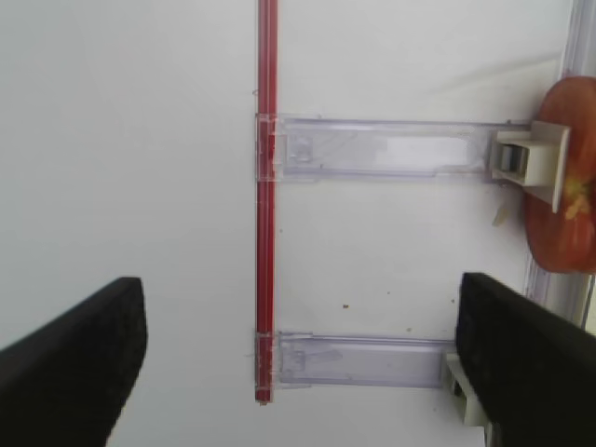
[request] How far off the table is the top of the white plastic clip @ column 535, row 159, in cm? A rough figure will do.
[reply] 5 cm.
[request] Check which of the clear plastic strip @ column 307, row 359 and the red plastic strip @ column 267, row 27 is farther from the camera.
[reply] The clear plastic strip.
